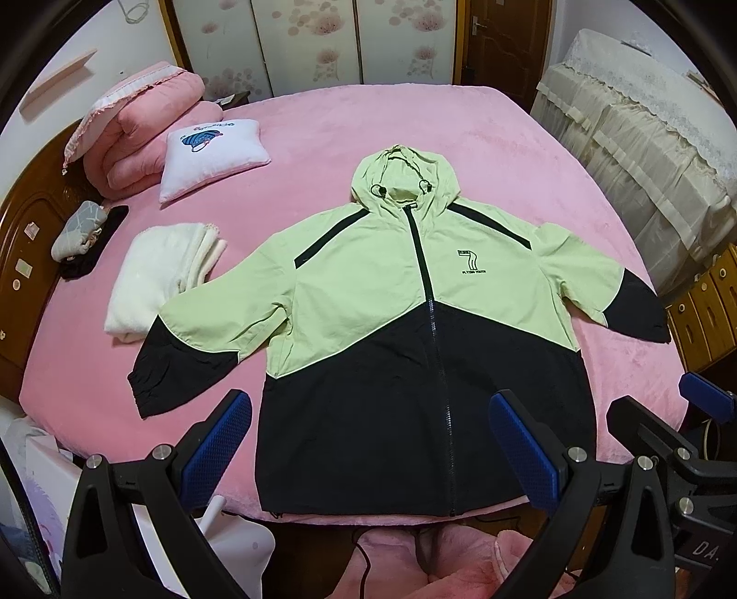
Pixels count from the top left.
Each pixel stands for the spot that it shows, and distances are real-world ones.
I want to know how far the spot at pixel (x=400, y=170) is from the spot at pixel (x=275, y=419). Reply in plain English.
Approximately 63.3cm.
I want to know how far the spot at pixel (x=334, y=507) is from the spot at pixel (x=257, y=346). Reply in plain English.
Approximately 28.9cm.
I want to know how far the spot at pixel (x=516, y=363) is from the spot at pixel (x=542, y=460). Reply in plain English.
Approximately 40.6cm.
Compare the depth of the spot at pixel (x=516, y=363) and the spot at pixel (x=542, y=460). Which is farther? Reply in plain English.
I think the spot at pixel (x=516, y=363).
